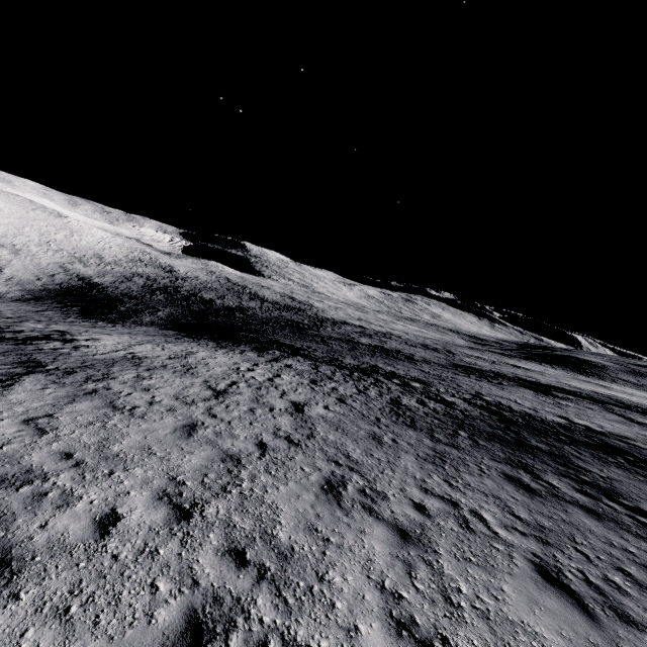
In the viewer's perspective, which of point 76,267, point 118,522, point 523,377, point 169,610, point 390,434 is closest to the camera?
point 169,610

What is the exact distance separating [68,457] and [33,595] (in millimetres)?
3229

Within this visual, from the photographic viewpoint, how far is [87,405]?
8.90 m

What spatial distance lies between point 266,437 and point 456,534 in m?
5.20

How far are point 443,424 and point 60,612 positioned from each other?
13.4 m

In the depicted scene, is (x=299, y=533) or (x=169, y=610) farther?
(x=299, y=533)

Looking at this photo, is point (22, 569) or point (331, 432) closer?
point (22, 569)

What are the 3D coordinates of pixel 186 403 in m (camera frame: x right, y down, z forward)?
(-4.54, 2.66, 10.71)

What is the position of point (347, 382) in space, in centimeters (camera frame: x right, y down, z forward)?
(145, 362, 1980)

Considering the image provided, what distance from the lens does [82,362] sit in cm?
1366

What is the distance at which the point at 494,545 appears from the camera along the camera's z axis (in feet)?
20.3

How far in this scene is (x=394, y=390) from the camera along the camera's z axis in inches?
771

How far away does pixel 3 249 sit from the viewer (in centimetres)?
6762

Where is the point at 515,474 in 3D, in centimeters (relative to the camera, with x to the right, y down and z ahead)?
(578, 456, 977)

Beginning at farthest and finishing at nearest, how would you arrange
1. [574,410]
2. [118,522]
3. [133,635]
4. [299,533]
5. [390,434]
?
[574,410]
[390,434]
[299,533]
[118,522]
[133,635]

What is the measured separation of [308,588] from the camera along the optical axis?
171 inches

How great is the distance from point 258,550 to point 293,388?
36.2 feet

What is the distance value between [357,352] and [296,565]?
32.4 m

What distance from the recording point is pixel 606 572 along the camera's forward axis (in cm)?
598

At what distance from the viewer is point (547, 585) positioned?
5.36m

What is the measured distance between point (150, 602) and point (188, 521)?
1.47m

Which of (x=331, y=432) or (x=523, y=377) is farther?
(x=523, y=377)

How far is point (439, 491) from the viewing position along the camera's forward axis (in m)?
7.94
